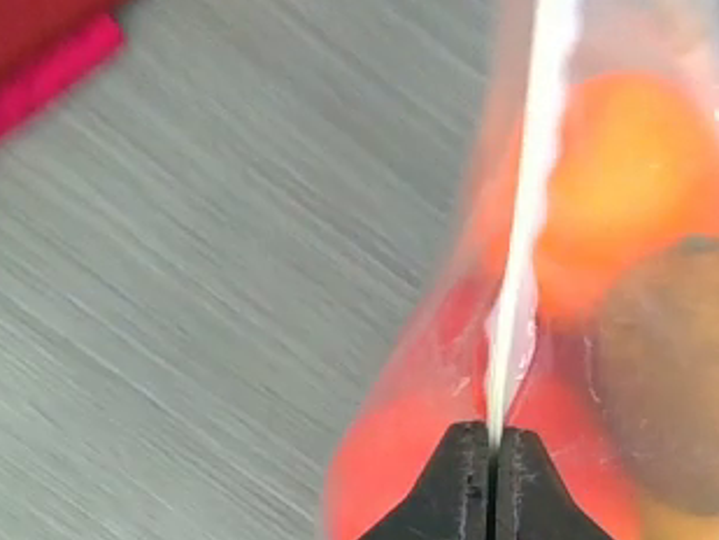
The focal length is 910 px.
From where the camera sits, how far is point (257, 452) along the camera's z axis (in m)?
0.40

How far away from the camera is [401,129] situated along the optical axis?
17.50 inches

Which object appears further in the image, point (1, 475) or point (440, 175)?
point (440, 175)

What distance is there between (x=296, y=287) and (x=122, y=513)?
0.396ft

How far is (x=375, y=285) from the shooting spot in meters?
0.42

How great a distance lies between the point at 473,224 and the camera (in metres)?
0.43

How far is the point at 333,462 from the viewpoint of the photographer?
40.4 cm

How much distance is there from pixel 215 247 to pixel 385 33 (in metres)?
0.13

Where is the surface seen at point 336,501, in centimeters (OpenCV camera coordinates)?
(-1.0, 10.1, 39.9)

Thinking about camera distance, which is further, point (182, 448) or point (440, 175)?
point (440, 175)

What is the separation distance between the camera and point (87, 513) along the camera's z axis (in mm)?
393

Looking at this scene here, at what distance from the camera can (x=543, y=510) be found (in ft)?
0.33

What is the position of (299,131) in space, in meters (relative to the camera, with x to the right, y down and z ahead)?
(-0.026, -0.064, 0.440)

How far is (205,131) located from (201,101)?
15 mm

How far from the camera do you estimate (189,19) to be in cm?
44.9

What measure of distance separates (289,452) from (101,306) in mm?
102

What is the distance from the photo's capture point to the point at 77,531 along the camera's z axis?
0.39 meters

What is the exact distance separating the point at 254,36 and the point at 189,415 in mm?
179

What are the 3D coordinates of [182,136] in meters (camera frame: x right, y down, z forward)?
(-0.078, -0.059, 0.436)

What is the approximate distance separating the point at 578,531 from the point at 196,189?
355mm
